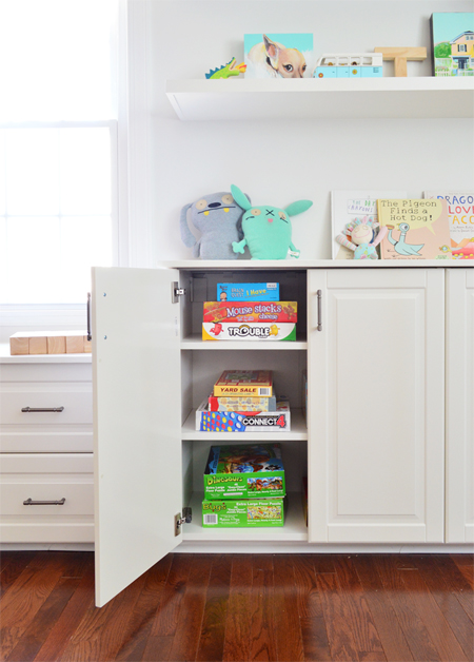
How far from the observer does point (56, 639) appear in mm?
1312

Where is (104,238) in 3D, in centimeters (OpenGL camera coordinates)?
(-58, 40, -215)

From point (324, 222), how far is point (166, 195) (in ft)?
2.15

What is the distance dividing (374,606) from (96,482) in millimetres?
885

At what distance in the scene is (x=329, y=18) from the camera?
1953 mm

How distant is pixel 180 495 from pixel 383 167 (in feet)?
4.85

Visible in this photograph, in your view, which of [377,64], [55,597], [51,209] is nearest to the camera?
[55,597]

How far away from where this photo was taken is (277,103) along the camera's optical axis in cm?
182

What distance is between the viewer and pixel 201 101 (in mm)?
1798

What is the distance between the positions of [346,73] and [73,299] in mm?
1422

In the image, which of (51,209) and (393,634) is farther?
(51,209)

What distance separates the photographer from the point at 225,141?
2.00 metres

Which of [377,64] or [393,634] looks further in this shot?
[377,64]

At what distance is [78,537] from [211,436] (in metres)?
0.58

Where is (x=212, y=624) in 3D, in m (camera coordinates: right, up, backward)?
(-0.07, -0.80, -1.35)

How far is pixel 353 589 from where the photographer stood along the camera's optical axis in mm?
1518

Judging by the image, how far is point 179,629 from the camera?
1333mm

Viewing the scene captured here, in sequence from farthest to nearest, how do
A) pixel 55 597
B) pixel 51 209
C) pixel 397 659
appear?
pixel 51 209 → pixel 55 597 → pixel 397 659

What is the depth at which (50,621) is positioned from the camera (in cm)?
139

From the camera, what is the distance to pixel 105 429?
1.24 metres

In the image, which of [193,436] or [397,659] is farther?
[193,436]

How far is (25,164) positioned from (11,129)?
155 mm

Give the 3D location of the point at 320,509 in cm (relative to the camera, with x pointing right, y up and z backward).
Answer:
(27, -58, -161)
